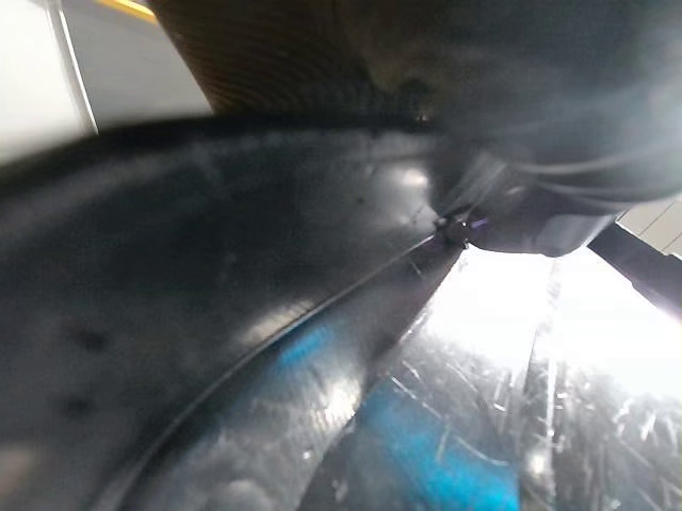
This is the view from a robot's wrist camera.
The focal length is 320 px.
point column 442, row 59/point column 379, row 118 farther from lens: Point column 379, row 118.
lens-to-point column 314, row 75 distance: 68 mm.
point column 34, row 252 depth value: 88 mm.
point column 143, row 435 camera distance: 70 mm.
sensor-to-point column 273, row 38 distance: 64 mm.
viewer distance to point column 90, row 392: 65 mm.
